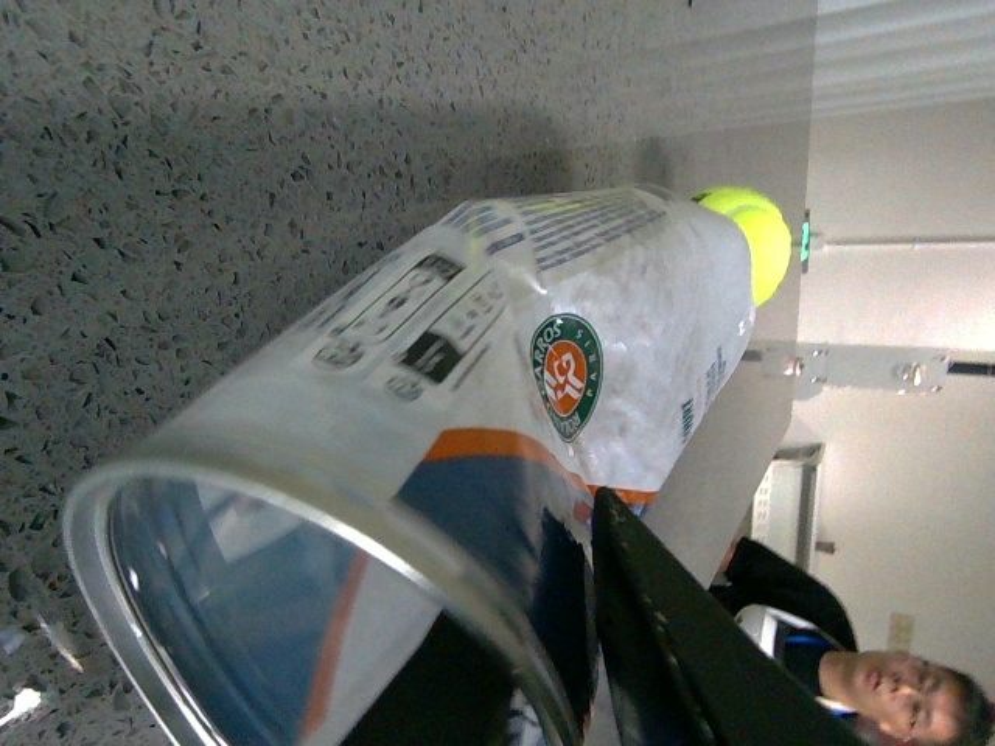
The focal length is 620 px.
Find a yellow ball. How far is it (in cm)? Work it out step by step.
Location: (751, 210)
Edge pixels: (726, 187), (781, 281)
Apparent span = sqrt((781 - 726)^2 + (281 - 187)^2) = 109 px
Physical span ≈ 5.5 cm
Distance = focal length * physical span / apparent span = 620 * 5.5 / 109 = 31.3 cm
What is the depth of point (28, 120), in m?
0.09
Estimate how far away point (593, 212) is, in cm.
16.4
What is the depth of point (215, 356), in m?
0.12
